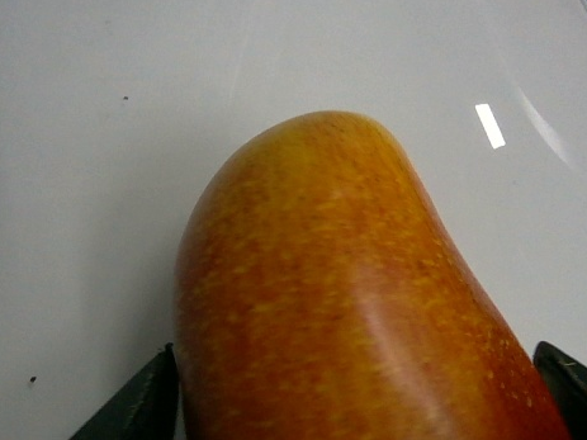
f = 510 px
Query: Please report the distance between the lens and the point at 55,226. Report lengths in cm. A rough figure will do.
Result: 12 cm
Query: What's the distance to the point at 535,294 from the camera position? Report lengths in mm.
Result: 150 mm
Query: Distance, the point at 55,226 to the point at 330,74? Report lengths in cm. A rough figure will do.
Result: 9 cm
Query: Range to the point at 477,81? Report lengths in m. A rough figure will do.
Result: 0.18 m
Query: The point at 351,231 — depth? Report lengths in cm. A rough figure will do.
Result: 7 cm
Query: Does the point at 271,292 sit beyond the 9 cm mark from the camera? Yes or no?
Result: no
